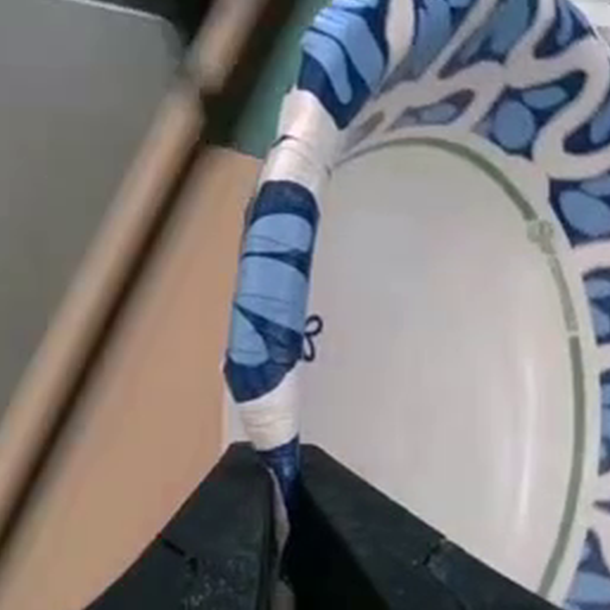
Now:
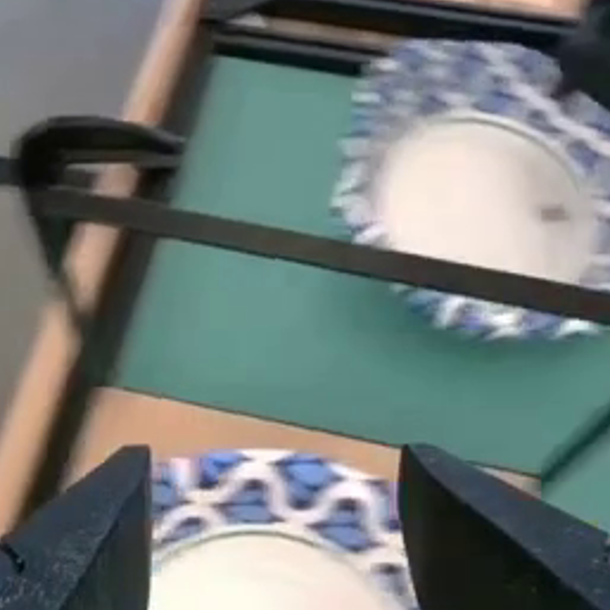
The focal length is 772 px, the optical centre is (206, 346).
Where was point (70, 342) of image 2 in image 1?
[190, 126]
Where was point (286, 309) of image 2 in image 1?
hidden
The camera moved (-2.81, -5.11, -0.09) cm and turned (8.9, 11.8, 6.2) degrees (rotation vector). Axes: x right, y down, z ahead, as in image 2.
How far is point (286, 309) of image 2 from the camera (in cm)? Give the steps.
In image 1: hidden, so can't triangulate
Depth by eye ≈ 43.5 cm
